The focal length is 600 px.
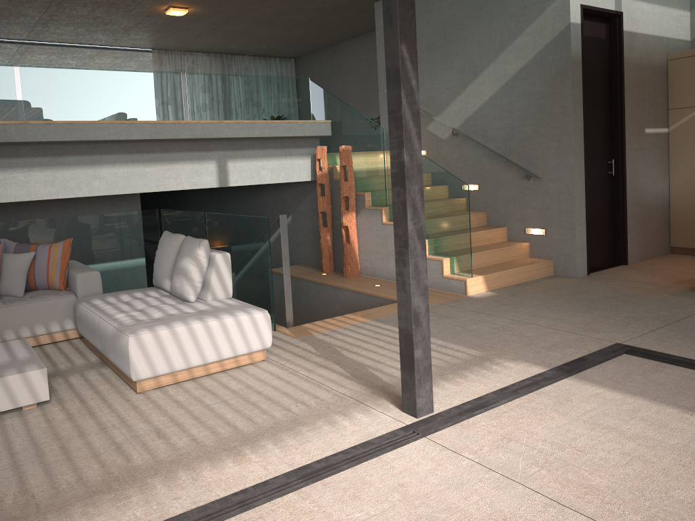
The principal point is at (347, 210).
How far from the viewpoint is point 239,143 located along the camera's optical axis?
7325mm

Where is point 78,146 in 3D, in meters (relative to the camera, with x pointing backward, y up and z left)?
(-6.26, 0.66, 2.81)

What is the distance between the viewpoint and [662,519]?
2268 millimetres

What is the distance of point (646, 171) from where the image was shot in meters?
7.39

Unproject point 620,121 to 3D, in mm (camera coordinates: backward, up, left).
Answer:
(-7082, 1044, -3226)

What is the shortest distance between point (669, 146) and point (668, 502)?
634 centimetres

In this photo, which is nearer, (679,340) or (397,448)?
(397,448)

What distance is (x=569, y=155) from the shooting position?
6558mm

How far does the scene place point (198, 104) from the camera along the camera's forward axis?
6.92 m

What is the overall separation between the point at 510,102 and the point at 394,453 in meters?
5.20

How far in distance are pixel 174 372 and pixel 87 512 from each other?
1.46 metres

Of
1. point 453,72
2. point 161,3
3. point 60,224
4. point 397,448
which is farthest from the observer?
point 161,3

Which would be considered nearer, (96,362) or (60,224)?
(96,362)

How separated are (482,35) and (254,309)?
4.81m

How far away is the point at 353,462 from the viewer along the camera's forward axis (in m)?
2.79

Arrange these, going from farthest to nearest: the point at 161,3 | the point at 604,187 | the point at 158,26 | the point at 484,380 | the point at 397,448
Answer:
the point at 158,26 → the point at 161,3 → the point at 604,187 → the point at 484,380 → the point at 397,448

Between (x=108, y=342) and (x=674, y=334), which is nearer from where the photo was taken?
(x=108, y=342)

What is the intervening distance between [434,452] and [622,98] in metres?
5.60

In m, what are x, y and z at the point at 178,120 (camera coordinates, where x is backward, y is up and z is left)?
(-6.79, 1.02, 1.92)

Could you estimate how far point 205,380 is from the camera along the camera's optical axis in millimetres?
4009

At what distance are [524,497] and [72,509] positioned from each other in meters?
1.89

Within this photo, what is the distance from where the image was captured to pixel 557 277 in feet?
22.0

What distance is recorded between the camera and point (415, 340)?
10.5 ft
